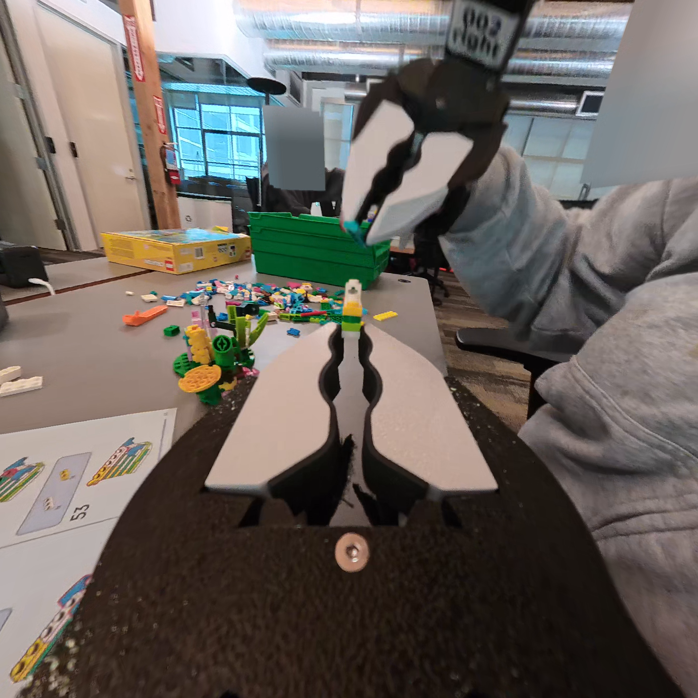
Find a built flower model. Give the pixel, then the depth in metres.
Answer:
[215, 362], 0.260 metres

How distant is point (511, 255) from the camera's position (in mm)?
310

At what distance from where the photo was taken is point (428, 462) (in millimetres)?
68

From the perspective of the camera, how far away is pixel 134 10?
2569mm

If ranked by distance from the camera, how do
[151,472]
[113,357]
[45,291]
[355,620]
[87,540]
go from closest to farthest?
[355,620]
[151,472]
[87,540]
[113,357]
[45,291]

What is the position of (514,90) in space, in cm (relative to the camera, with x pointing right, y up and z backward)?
(268.4, 419.6, -475.7)

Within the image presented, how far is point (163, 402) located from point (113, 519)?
0.106m

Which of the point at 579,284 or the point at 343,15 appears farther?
the point at 343,15

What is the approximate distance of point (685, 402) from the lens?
5.57 inches

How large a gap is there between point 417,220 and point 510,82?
6.494 m

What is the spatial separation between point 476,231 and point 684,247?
14.8 centimetres

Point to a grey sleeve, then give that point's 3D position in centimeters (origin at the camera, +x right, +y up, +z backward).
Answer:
(566, 264), at (23.8, 9.3, -32.1)

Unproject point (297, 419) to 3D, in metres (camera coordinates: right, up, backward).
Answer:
(-0.014, -0.019, -0.079)

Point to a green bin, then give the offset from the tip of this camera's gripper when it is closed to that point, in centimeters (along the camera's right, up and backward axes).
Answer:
[317,249], offset (-6.7, 20.2, -47.9)

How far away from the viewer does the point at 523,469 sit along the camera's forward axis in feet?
0.221

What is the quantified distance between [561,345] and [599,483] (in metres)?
0.213

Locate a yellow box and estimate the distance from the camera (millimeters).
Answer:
(173, 249), 583 millimeters

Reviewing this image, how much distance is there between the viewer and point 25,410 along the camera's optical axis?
225 mm

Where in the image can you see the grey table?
[94, 347]

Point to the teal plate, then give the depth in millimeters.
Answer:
[354, 229], 162 millimeters

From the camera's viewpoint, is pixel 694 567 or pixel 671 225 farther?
pixel 671 225

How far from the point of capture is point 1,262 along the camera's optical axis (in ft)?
1.406

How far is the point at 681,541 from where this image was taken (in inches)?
5.22
